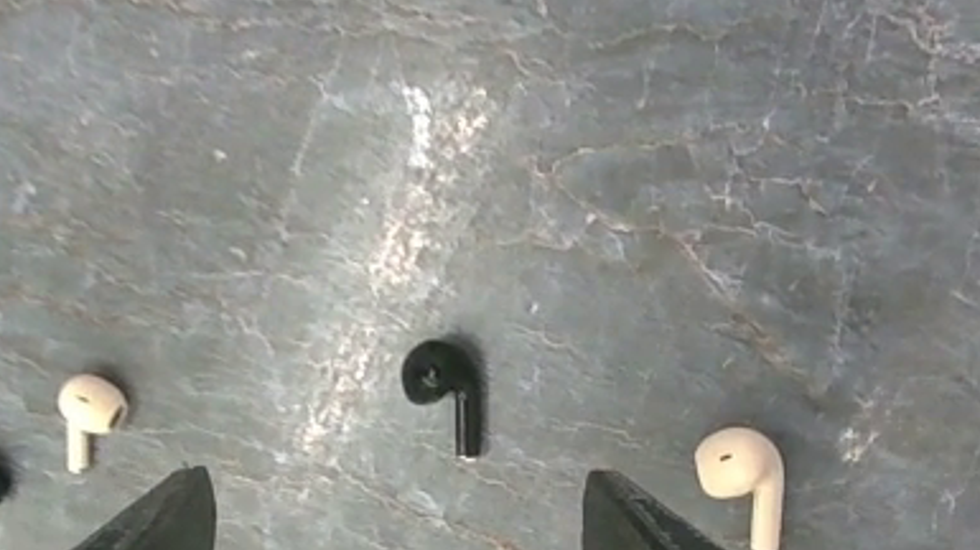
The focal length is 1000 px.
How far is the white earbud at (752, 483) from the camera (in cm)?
23.2
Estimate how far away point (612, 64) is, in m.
0.227
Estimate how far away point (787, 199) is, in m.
0.218
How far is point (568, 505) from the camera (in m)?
0.245
